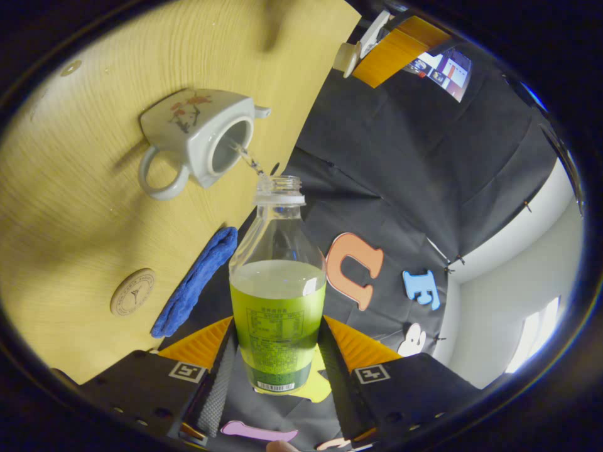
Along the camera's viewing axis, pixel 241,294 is 0.103 m out.
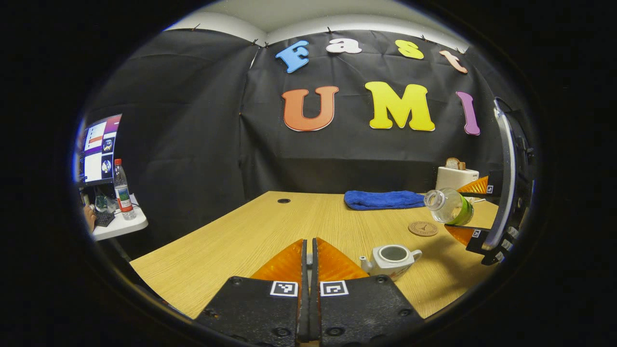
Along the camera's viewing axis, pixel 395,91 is 0.547 m out.
